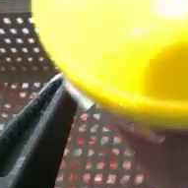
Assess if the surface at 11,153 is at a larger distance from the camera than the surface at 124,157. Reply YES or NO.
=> NO
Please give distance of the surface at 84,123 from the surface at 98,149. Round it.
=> I'd say 3 cm.
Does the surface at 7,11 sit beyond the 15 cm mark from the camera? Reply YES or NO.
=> YES
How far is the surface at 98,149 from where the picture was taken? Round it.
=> It's roughly 28 cm from the lens.
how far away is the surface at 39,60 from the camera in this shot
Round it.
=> The surface at 39,60 sits about 31 cm away.
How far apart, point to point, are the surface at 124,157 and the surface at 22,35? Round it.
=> Approximately 13 cm.
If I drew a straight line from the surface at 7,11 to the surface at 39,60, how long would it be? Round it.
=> About 5 cm apart.
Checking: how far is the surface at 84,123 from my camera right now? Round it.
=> It's roughly 30 cm from the lens.
